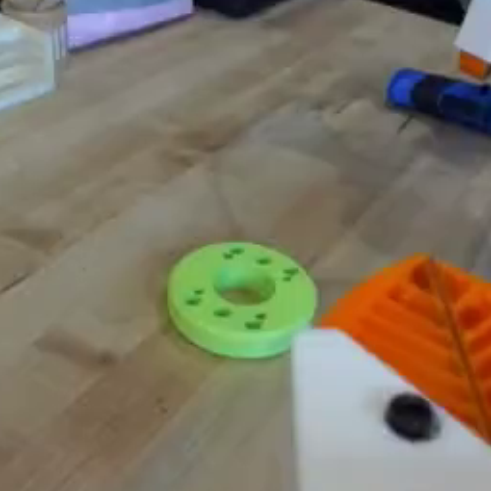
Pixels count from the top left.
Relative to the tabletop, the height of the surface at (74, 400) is 0cm.
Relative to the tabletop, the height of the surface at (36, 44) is 4cm.
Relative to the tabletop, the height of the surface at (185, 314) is 2cm.
